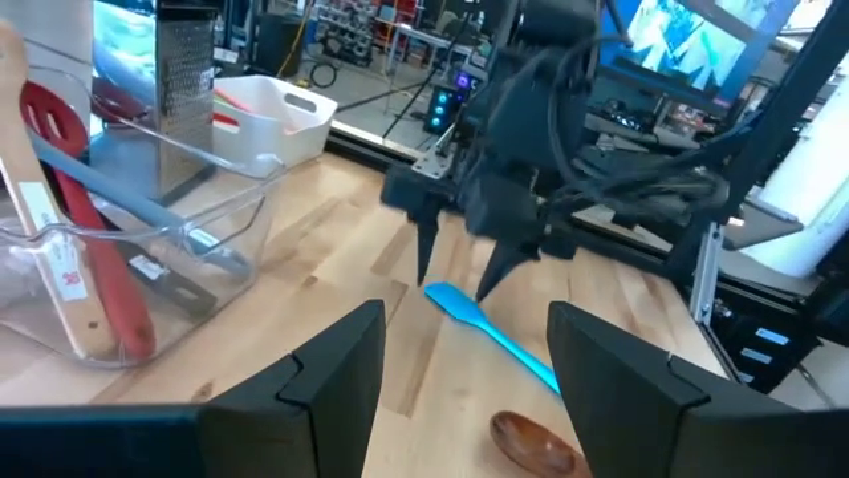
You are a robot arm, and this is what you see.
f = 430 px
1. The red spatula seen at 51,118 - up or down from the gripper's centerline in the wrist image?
Up.
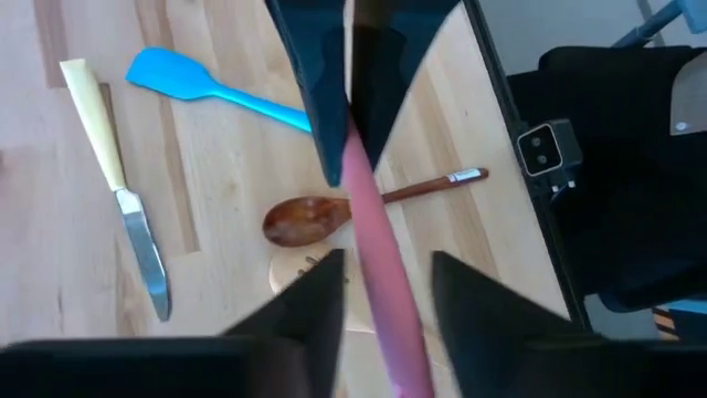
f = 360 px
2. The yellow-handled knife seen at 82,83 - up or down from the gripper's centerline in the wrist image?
Up.
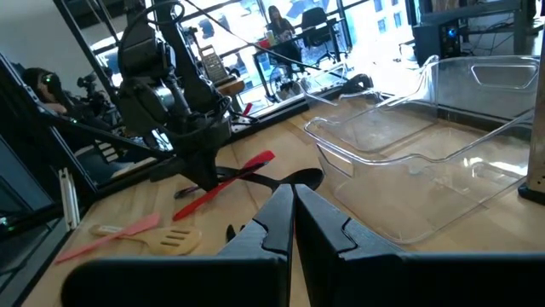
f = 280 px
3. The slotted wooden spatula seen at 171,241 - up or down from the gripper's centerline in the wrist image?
Down.
